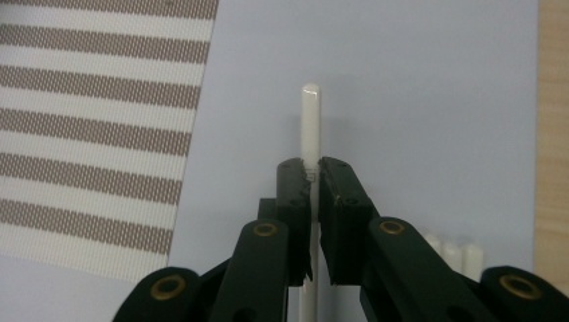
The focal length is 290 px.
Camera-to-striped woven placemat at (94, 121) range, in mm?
143
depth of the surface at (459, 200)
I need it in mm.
120
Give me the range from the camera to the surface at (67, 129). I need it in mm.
144
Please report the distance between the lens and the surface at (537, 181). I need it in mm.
134
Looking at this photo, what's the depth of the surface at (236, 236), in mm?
129
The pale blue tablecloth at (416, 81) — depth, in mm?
127
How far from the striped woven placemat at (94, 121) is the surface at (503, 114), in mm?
186
